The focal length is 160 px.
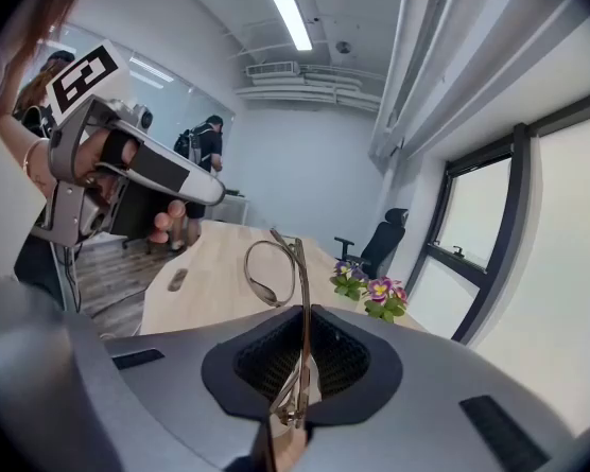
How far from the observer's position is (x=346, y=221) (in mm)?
2504

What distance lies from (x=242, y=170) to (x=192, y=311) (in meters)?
3.171

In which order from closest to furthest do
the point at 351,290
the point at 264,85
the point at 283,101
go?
the point at 351,290, the point at 264,85, the point at 283,101

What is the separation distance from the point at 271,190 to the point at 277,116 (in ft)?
4.803

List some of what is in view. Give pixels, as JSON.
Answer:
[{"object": "glasses", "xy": [273, 274]}]

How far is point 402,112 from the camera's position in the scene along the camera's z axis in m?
0.985

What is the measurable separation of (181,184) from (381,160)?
275.5cm

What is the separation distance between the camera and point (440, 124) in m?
0.853

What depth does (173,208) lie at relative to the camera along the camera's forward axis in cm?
13.2

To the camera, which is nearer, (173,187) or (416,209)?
(173,187)

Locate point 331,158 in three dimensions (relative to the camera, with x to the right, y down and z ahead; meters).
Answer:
(0.593, -1.273, 2.423)

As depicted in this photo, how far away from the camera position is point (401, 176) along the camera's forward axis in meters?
1.826

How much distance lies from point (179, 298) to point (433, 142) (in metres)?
1.883

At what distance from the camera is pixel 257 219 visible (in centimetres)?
307.2

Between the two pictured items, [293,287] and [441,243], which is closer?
[293,287]

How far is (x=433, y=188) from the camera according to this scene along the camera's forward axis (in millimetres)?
1172

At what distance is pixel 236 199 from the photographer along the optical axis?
2.637 m

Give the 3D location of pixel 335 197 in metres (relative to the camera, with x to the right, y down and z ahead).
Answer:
(0.662, -0.620, 2.505)
